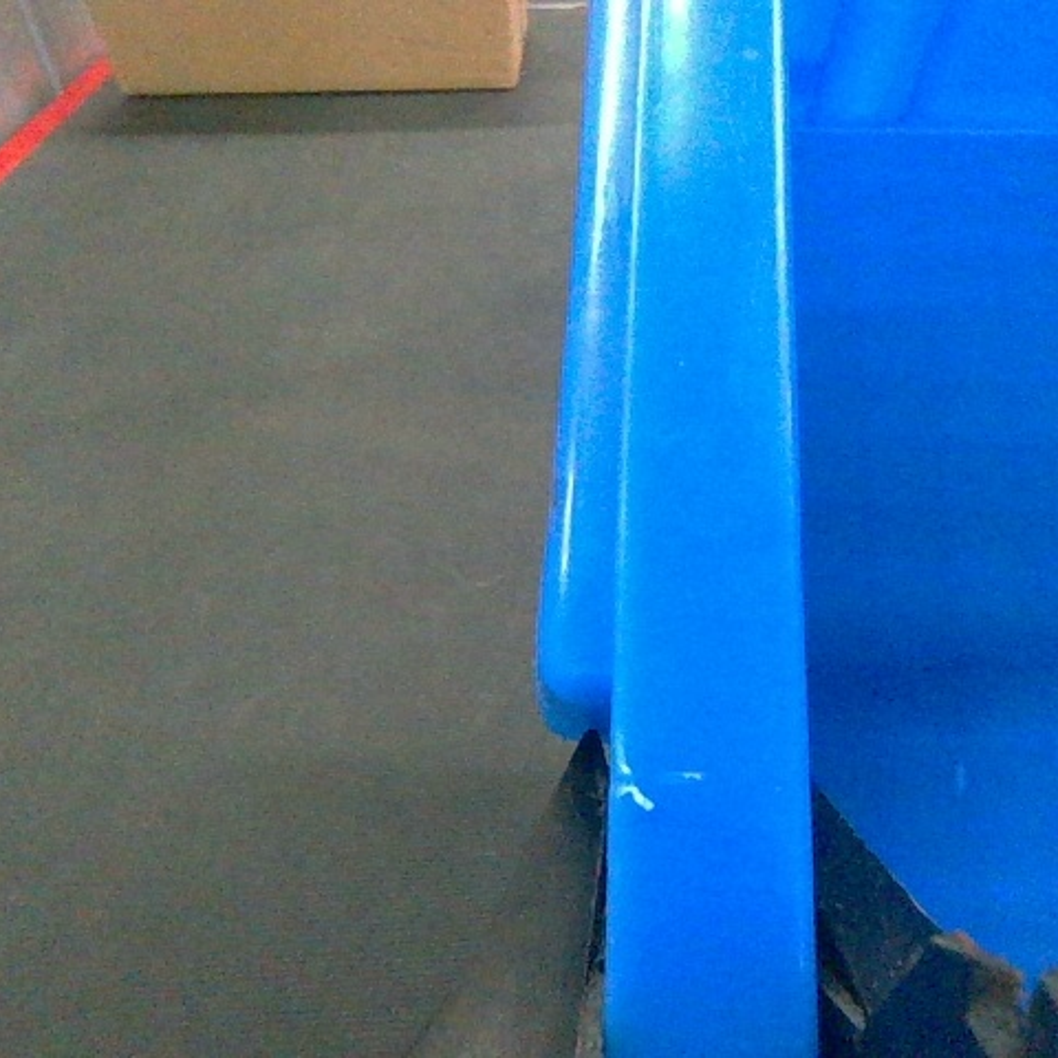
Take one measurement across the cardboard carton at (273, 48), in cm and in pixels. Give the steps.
Actual size ≈ 44.7 cm
Endpoints: (106, 48), (523, 48)
Apparent size = 523 - 106 = 417 px
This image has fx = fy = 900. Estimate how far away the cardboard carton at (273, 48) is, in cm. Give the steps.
Depth = focal length * actual size / apparent size = 900 * 44.7 / 417 = 96.5 cm
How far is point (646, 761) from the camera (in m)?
0.066
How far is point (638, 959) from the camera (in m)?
0.067
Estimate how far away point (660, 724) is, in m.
0.067
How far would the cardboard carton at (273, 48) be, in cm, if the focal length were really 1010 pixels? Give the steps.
Depth = focal length * actual size / apparent size = 1010 * 44.7 / 417 = 108.3 cm
